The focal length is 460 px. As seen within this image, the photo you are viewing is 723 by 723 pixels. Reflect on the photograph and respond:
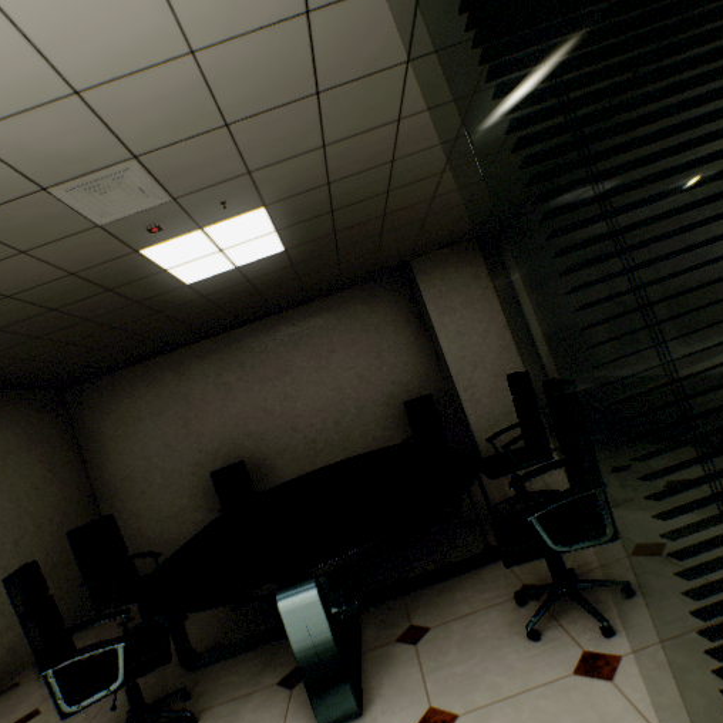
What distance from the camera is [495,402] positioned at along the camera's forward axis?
6300 millimetres

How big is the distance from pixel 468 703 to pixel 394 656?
0.62 m

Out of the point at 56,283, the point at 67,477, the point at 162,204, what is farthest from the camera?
the point at 67,477

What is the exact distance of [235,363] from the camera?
6691 mm

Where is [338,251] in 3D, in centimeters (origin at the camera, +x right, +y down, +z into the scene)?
(-26, -119, 496)

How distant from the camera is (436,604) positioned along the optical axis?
2.94m

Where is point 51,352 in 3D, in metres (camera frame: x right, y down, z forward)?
(-3.33, -0.10, 4.82)

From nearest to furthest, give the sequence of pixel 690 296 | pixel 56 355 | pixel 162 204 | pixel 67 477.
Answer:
pixel 162 204 → pixel 690 296 → pixel 56 355 → pixel 67 477

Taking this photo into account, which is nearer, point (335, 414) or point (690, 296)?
point (690, 296)

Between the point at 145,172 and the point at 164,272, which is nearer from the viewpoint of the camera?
the point at 145,172

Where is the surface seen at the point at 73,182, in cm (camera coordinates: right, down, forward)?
(-151, -93, 238)

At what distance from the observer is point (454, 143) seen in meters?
3.51

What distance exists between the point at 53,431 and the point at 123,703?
4.26 metres

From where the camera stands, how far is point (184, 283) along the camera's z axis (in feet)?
14.1

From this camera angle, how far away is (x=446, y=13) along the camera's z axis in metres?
2.21

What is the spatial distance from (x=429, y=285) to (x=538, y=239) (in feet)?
4.91

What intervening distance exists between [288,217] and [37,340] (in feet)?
9.20

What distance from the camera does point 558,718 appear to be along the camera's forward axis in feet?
5.77

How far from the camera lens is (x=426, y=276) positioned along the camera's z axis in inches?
253

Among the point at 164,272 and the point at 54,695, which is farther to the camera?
the point at 164,272

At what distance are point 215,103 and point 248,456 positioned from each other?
5.19m

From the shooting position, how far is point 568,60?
0.88 m

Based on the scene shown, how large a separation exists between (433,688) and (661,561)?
1.47 m
